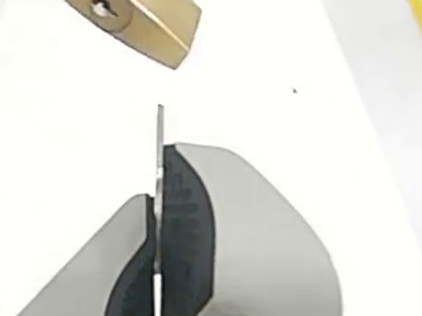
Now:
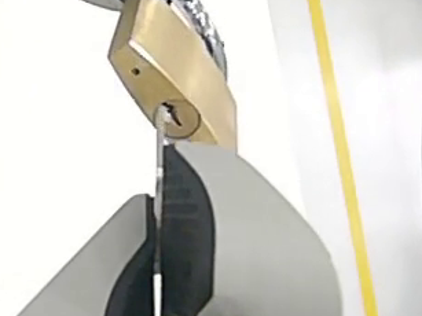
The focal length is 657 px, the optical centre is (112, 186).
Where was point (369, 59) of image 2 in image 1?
out of view
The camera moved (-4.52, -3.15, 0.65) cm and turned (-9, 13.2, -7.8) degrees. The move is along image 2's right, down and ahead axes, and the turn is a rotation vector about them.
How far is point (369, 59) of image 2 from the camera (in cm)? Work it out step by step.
Same point in image 1: out of view, so can't triangulate
Depth by eye ~ 216.7 cm
